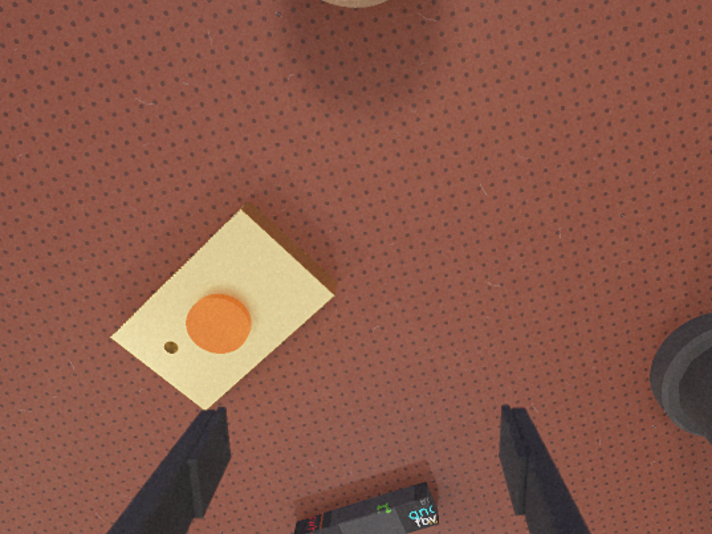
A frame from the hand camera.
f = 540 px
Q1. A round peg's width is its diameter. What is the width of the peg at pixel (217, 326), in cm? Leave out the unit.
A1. 3.8

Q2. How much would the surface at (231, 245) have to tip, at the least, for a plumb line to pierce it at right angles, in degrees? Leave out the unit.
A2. 0

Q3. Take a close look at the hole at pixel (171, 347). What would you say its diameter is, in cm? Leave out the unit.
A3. 0.9

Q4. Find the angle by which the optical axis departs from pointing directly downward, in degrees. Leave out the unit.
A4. 22

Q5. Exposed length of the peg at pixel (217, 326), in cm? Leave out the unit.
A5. 0.6

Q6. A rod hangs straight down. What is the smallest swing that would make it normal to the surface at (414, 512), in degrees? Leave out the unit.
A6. 0

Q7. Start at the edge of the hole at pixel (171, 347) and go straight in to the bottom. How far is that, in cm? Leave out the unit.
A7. 1.0

